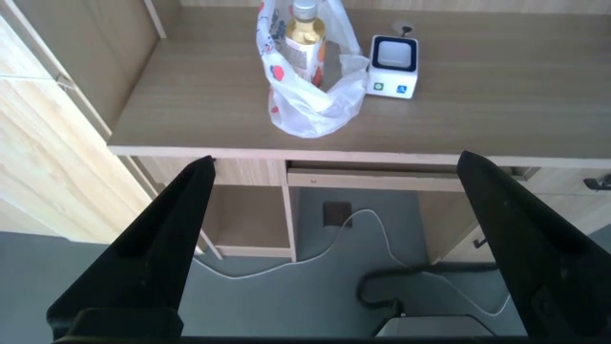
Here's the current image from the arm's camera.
Looking through the camera, the spot at (115, 212) is about ninety centimetres away.
Comparing how far the spot at (15, 172) and the spot at (573, 157) are from the camera, the farther is the spot at (15, 172).
The distance between the lens and the shopping bag @ (310, 112) is fifty-one centimetres.
In the comparison between the spot at (454, 29) and the spot at (473, 290), the closer to the camera is the spot at (454, 29).
In the comparison between the spot at (98, 170) and the spot at (492, 184), the closer to the camera is the spot at (492, 184).
The segment joining the shopping bag @ (310, 112) and the spot at (98, 170) has a length of fifty-two centimetres.
